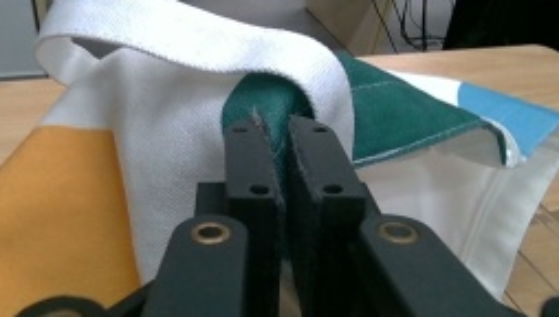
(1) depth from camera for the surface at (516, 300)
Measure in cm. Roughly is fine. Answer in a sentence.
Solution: The camera sees the surface at (516, 300) at a depth of 36 cm.
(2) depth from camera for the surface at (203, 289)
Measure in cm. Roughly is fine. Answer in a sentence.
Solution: The camera sees the surface at (203, 289) at a depth of 6 cm.
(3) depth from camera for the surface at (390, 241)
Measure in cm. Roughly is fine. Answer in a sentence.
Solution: The camera sees the surface at (390, 241) at a depth of 7 cm.
